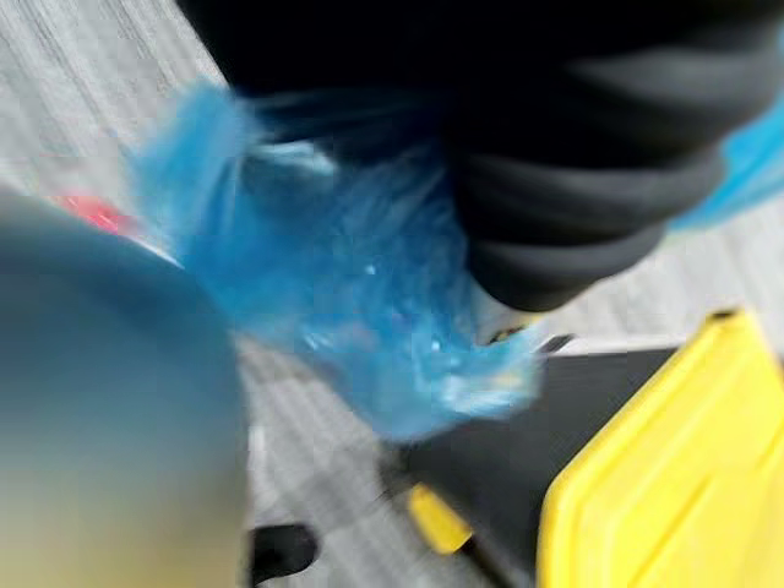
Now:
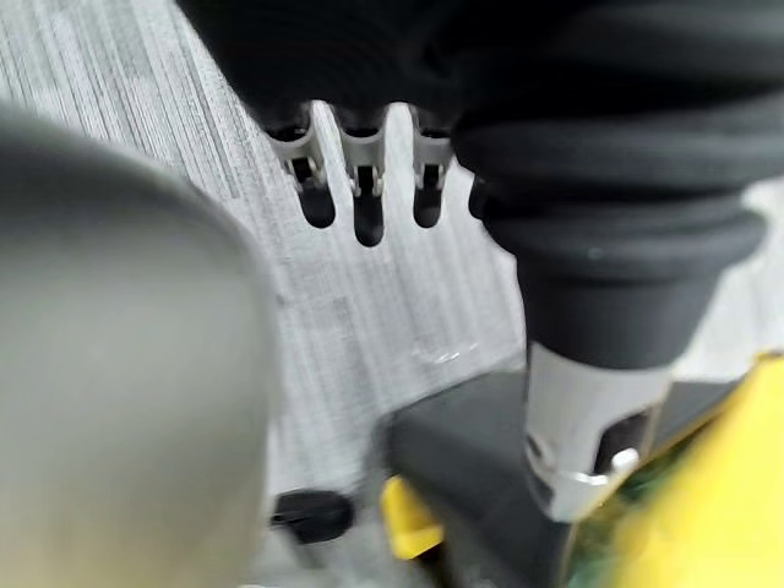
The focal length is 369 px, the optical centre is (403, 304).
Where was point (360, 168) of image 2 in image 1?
moved
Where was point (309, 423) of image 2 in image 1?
[316, 456]
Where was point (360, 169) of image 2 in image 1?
moved
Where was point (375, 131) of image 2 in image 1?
moved
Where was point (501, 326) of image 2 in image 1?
hidden
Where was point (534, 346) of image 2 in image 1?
on the gripper
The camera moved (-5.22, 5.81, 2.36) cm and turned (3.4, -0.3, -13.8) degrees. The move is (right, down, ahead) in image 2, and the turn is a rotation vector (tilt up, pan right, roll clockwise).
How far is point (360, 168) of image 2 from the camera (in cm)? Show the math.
Same point in image 1: it moved, so can't triangulate
Depth by eye ≈ 15.5 cm
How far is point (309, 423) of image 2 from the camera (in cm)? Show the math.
Same point in image 1: (316, 456)
Lens distortion: small
With the camera's turn undone = (316, 456) rotated by (-3.4, 0.3, 13.8) degrees = (279, 456)
Shift in y = 456 − 423 = 33 px
Pixels from centre = 456 − 304 = 152 px
Depth = (focal length × move down − pixels from centre × move ahead) ÷ shift = (369 × 5.81 − 152 × 2.36) ÷ 33 = (2143.89 − 358.72) ÷ 33 = 1785.17 ÷ 33 = 54.1 cm
